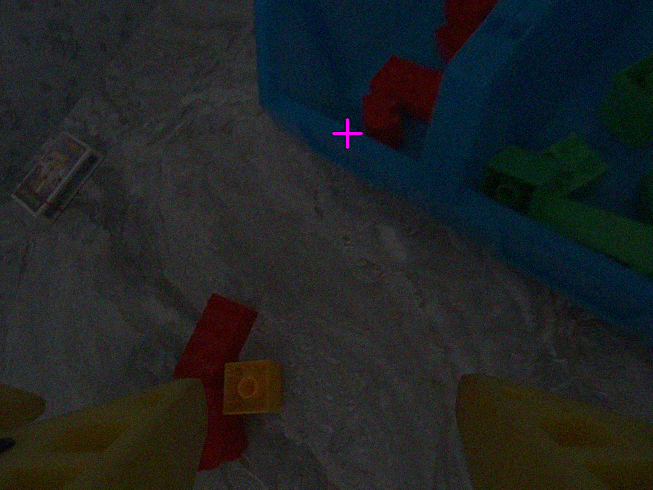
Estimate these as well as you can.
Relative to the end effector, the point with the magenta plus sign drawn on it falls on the right.
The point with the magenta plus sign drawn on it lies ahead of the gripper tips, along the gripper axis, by 7.6 inches.
